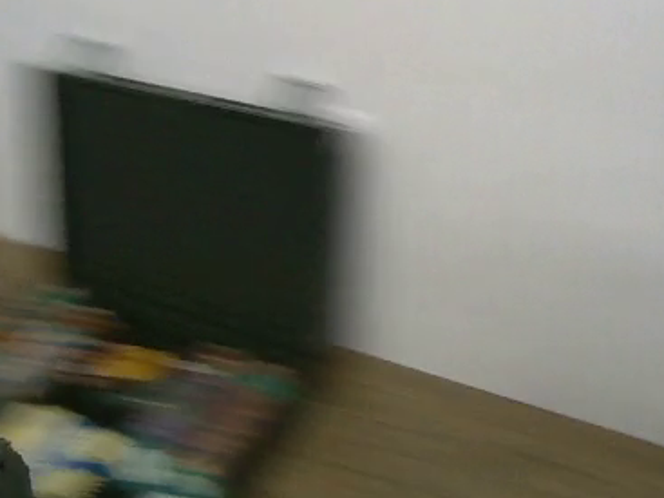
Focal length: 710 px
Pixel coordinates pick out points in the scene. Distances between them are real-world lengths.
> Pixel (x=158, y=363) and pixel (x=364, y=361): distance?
Approximately 18.1cm
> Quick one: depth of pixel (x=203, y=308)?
Approximately 63.1cm
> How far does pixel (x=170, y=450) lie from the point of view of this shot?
Approximately 51.8cm
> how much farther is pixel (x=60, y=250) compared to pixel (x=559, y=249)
Approximately 16.6cm
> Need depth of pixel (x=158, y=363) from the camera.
Approximately 61.6cm
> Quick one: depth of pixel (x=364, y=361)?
Approximately 64.3cm
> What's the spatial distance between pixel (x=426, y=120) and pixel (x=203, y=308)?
Approximately 26.1cm
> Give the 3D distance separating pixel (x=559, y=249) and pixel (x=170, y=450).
Approximately 32.1cm
